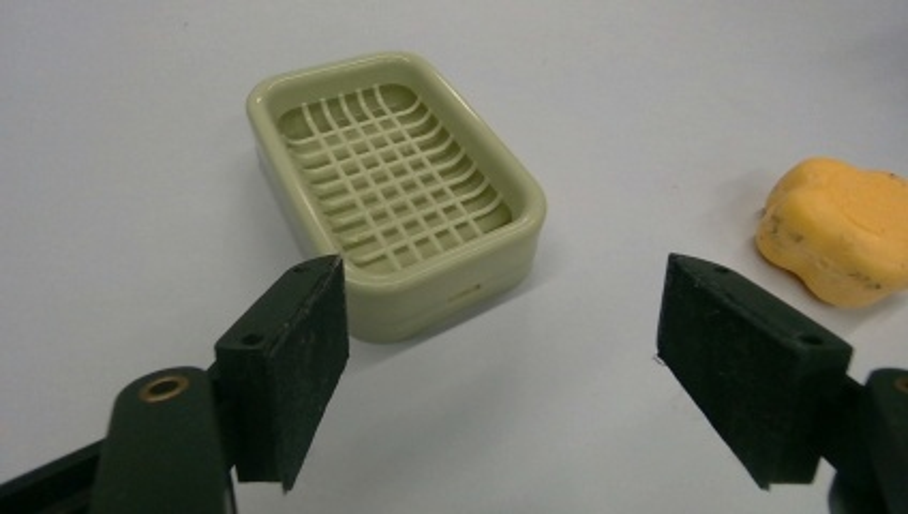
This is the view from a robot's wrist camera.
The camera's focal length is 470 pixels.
**Question:** Which way should the camera pan to push the yellow soap out of the frame as quickly as possible: right or left?
**Answer:** left

**Question:** Was the camera aimed too far left to have the yellow soap centred?
**Answer:** yes

